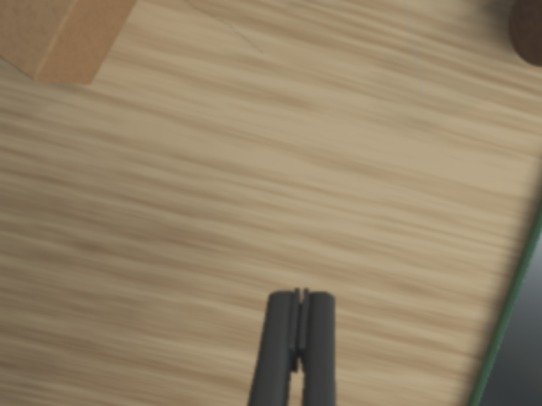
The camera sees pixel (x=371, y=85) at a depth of 180 millimetres.
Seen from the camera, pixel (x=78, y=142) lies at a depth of 203 millimetres.
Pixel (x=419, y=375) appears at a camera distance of 205 millimetres.
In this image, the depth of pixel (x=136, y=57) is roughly 192 millimetres.
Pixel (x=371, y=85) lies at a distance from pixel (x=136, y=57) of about 93 millimetres.
